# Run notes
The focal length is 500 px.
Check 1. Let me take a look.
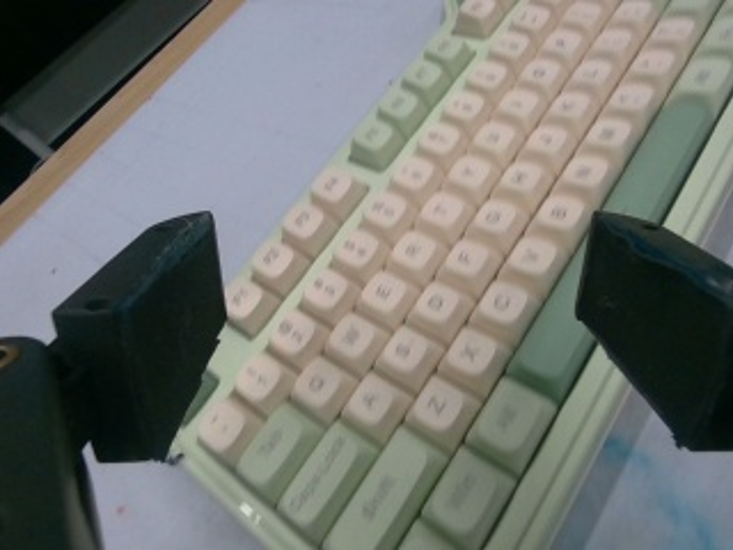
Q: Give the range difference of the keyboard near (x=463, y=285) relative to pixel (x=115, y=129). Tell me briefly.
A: -23.9 cm, approximately.
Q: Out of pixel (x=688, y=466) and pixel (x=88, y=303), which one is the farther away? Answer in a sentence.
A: Pixel (x=688, y=466) is farther.
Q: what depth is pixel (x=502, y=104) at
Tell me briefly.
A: 19.7 cm.
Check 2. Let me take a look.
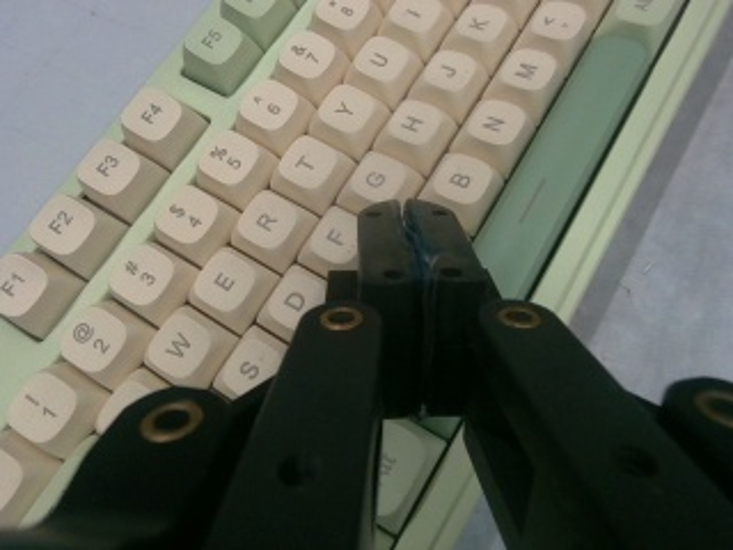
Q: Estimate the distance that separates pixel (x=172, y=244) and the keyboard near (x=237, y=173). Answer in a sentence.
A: It's about 2.5 cm.
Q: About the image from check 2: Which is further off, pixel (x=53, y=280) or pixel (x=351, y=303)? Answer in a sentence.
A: The farther one is pixel (x=53, y=280).
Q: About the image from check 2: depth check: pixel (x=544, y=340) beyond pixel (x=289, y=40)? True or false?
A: False
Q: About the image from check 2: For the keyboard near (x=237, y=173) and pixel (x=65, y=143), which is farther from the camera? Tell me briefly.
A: pixel (x=65, y=143)
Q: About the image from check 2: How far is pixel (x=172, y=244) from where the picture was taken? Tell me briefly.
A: Looks like 12.9 cm.
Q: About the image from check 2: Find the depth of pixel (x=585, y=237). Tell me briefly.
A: Maybe 12.4 cm.
